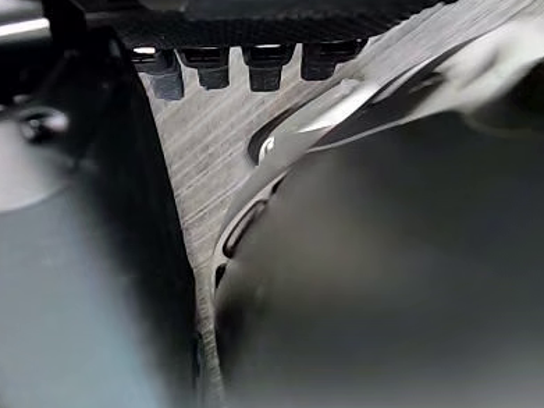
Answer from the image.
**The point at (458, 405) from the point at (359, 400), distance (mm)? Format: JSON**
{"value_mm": 24}

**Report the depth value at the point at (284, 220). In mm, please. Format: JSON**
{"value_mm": 138}

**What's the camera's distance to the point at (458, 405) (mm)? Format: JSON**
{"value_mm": 107}

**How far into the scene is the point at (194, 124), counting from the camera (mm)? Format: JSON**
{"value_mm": 692}

